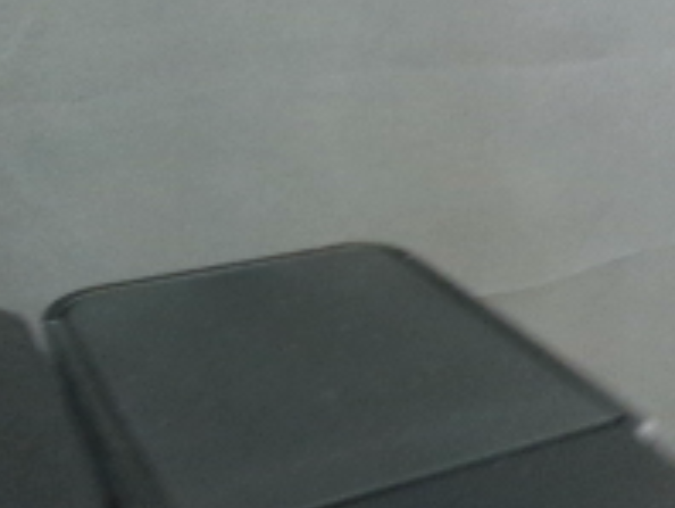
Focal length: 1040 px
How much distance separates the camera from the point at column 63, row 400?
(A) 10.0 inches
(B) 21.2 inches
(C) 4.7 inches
(A)
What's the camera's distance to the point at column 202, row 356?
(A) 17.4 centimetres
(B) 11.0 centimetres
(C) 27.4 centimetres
(C)
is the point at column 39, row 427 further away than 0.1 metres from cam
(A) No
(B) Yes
(B)
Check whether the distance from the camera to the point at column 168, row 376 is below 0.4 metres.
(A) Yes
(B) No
(A)
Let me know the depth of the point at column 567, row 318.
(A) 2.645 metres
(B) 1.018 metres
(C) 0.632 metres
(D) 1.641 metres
(C)
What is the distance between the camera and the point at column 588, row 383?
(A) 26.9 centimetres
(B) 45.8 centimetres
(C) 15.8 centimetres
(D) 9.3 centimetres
(A)
